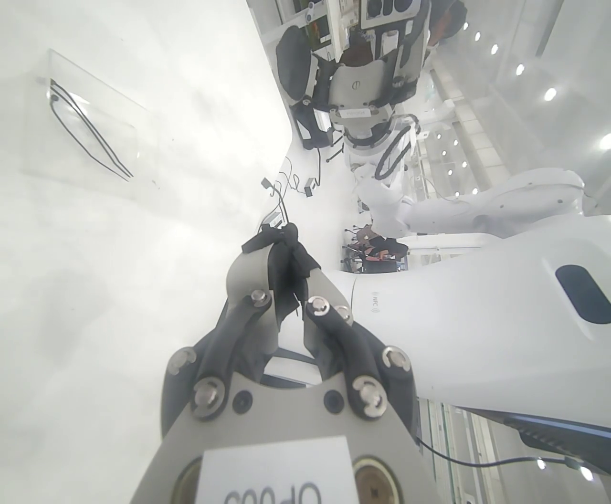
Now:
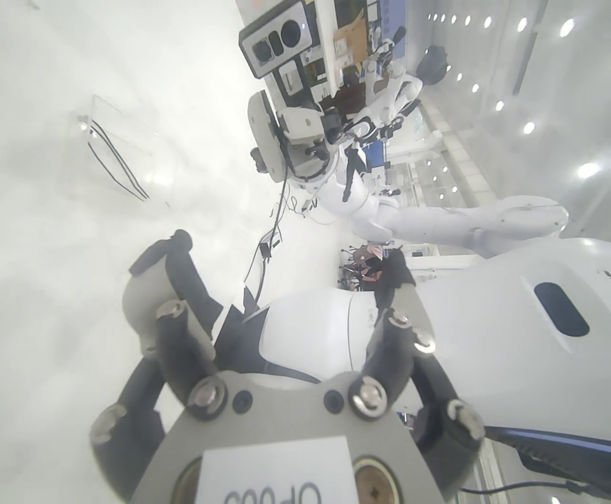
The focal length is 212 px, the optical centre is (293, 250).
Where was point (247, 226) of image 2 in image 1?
[244, 207]
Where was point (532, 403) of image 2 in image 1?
[544, 390]
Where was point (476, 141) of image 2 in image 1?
[490, 110]
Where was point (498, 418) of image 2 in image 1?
[505, 403]
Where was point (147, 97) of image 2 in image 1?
[122, 57]
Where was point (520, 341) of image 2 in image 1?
[535, 328]
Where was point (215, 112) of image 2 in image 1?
[205, 77]
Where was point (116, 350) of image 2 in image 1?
[109, 339]
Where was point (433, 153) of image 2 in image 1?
[443, 125]
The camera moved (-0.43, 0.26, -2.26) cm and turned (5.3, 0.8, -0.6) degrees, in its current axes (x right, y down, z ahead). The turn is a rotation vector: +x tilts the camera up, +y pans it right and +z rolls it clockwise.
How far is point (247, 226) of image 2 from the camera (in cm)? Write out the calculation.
In image 1: (244, 207)
Lens distortion: small
Without the rotation = (244, 207) rotated by (-5.3, -0.8, 0.6) degrees = (242, 226)
Parallax in x = 242 - 247 = -5 px, too small to triangulate
Estimated depth ≈ 49.1 cm
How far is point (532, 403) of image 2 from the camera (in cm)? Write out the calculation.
In image 1: (544, 390)
Lens distortion: small
Without the rotation = (544, 390) rotated by (-5.3, -0.8, 0.6) degrees = (552, 420)
Parallax in x = 552 - 532 = 20 px
Pixels from centre = 552 - 293 = 259 px
Depth = (focal length * move right - pixels from centre * move ahead) / parallax = (212 * (-0.43) - 259 * (-2.26)) / 20 = (-91.16 - (-585.34)) / 20 = 494.18 / 20 = 24.7 cm
